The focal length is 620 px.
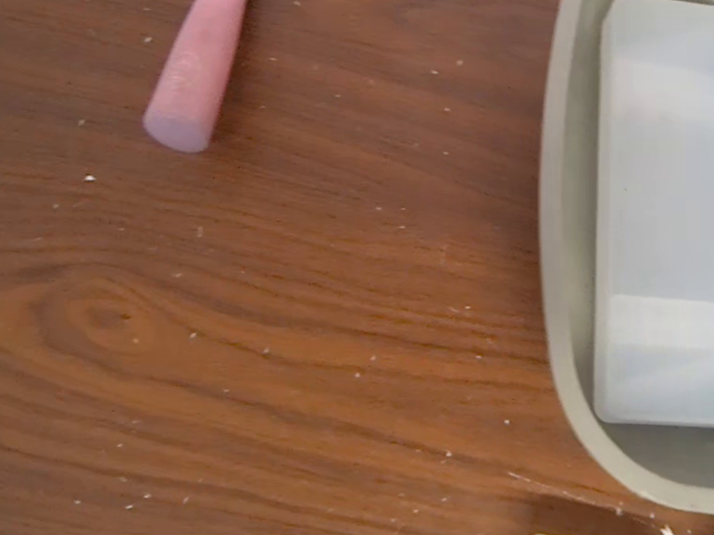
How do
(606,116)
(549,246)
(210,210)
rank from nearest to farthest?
(549,246) < (606,116) < (210,210)

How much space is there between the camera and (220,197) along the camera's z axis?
13.15 inches

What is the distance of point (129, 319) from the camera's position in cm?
32.8

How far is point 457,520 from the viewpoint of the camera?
283 mm

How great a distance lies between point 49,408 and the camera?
0.325 m

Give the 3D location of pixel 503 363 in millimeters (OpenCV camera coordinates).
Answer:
(71, 44, 294)

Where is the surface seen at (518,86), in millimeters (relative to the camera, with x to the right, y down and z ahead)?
(86, -91, 323)

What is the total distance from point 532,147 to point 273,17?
15.0cm

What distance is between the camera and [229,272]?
0.325 meters

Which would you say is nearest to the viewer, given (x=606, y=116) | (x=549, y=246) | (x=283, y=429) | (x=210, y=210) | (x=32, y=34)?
(x=549, y=246)

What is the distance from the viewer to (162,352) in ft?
1.058

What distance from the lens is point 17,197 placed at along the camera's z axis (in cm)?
35.0

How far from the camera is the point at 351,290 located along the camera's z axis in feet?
1.029

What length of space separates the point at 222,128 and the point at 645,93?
0.690 ft

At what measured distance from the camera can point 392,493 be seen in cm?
29.1

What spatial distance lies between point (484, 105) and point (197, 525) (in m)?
0.228

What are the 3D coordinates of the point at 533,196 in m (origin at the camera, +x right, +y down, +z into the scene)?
(0.091, -0.034, 0.310)

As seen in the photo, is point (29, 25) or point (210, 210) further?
point (29, 25)

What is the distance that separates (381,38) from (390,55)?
0.011 m

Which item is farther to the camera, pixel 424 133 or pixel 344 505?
pixel 424 133

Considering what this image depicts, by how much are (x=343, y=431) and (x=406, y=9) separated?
0.681 feet

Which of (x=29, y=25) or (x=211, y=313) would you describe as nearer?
(x=211, y=313)

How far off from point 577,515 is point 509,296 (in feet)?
0.332
